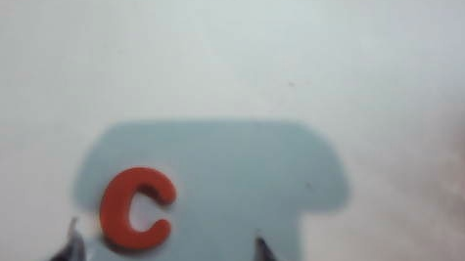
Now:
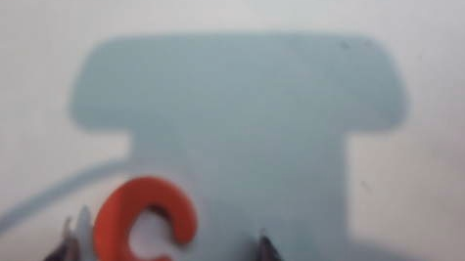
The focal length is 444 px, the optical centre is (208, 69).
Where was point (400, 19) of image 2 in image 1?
[328, 69]
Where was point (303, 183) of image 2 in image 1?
[262, 192]
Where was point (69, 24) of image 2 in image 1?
[81, 75]
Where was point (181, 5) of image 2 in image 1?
[168, 60]
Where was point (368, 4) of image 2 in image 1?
[305, 59]
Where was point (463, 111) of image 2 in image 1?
[376, 136]
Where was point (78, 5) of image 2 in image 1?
[89, 60]
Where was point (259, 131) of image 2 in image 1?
[228, 153]
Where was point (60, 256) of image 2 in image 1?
on the gripper
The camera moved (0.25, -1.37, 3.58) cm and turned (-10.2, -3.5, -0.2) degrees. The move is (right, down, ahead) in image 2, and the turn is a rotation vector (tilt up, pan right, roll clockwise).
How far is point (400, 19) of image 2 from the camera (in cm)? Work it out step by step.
Same point in image 1: (328, 69)
Lens distortion: small
Without the rotation = (328, 69) rotated by (10.2, 3.5, 0.2) degrees = (360, -11)
Disparity in x = 360 - 400 = -40 px
Pixels from centre = 360 - 208 = 152 px
Depth = (focal length * move right - pixels from centre * move ahead) / disparity = (444 * 0.25 - 152 * 3.58) / (-40) = (111 - 544.16) / (-40) = -433.16 / (-40) = 10.8 cm
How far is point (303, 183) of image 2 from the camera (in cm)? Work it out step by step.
Same point in image 1: (262, 192)
Lens distortion: small
Without the rotation = (262, 192) rotated by (10.2, 3.5, 0.2) degrees = (287, 111)
Disparity in y = 111 - 183 = -72 px
Pixels from centre = 111 - 69 = 42 px
Depth = (focal length * move down - pixels from centre * move ahead) / disparity = (444 * (-1.37) - 42 * 3.58) / (-72) = (-608.28 - 150.36) / (-72) = -758.64 / (-72) = 10.5 cm
